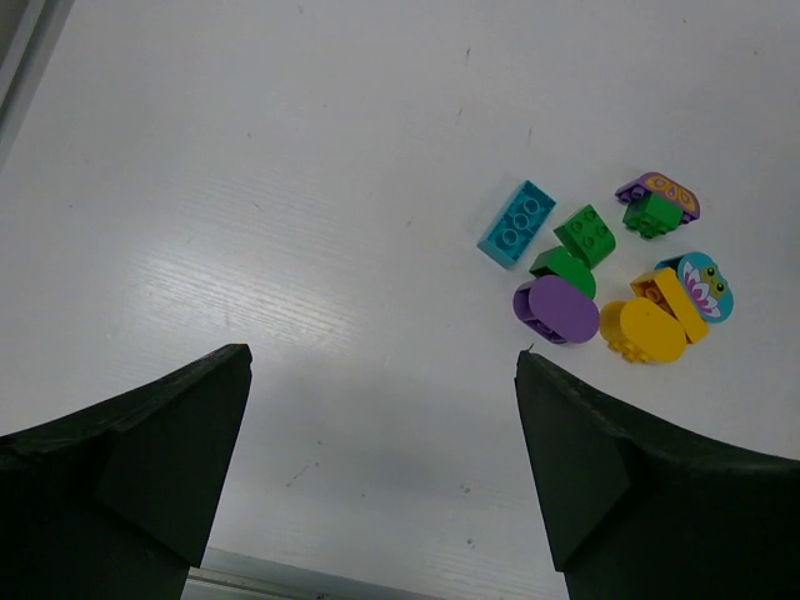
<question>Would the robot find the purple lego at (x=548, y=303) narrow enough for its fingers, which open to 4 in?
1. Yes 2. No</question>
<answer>1. Yes</answer>
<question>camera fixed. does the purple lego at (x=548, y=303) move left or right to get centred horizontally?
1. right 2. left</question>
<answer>2. left</answer>
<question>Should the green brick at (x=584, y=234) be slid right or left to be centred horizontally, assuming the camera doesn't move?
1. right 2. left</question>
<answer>2. left</answer>
